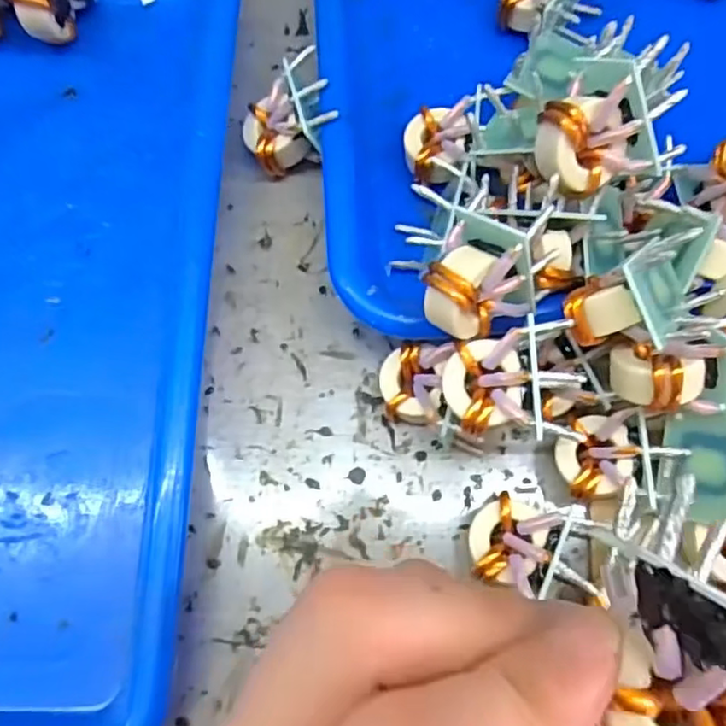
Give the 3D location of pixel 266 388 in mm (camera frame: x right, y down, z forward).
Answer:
(-36, 10, 239)

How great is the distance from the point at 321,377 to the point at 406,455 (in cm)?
4.3

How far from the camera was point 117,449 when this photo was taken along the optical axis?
227mm

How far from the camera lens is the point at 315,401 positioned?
0.239 metres

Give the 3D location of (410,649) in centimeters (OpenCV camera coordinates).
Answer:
(0.7, 4.2, 9.3)

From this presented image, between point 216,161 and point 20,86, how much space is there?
109mm

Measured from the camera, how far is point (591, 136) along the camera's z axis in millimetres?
195

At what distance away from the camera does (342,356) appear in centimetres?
24.4

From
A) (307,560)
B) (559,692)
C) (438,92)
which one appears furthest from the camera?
(438,92)

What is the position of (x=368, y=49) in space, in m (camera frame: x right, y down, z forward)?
(0.002, -0.139, 0.280)

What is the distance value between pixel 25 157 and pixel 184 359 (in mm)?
124

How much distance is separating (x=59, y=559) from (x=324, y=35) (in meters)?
0.219

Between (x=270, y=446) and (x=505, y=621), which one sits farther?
(x=270, y=446)

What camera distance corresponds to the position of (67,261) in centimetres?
24.7

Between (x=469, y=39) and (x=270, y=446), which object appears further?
(x=469, y=39)

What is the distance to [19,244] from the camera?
24.8 cm

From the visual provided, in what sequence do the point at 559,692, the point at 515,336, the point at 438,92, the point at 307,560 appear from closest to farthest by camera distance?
the point at 559,692 < the point at 515,336 < the point at 307,560 < the point at 438,92

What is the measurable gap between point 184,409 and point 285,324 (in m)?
0.059

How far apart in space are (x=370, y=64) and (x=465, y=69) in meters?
0.042

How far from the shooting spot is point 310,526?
225mm

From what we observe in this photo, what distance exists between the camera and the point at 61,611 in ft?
0.689

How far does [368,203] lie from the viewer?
10.07 inches

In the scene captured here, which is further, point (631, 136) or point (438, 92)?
point (438, 92)
